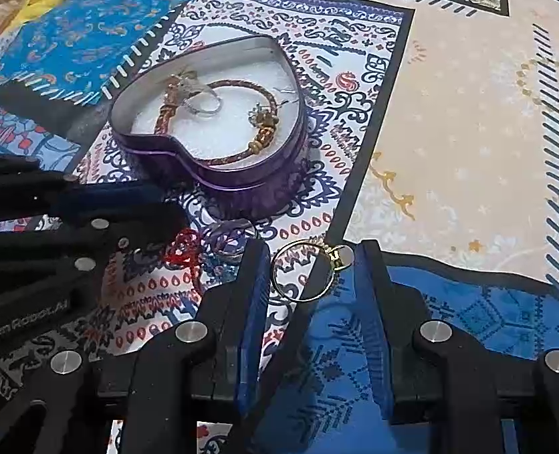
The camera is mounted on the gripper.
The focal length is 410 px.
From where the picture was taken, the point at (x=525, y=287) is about 14.9 cm away.
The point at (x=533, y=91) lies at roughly 21.1 cm from the camera.
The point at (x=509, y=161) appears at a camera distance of 18.8 cm.
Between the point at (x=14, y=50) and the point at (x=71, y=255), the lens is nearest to the point at (x=71, y=255).
